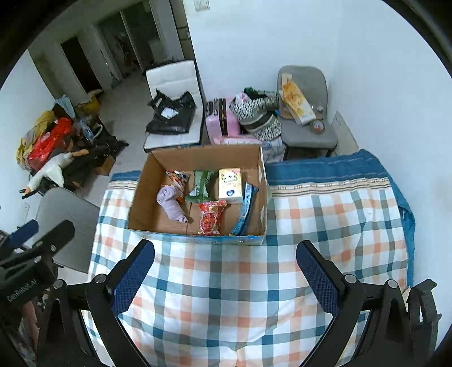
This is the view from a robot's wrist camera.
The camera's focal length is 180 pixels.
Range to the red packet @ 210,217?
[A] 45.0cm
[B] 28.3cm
[A]

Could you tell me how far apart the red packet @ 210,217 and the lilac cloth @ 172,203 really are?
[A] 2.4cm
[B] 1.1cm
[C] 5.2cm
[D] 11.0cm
[D]

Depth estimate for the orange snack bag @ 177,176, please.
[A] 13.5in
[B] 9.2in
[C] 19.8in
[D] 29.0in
[C]

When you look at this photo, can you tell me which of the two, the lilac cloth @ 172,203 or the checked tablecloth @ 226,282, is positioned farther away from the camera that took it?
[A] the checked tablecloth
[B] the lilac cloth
[B]

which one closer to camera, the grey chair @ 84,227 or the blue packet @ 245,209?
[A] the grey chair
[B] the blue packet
[B]

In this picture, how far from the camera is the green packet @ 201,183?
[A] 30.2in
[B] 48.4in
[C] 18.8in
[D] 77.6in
[C]

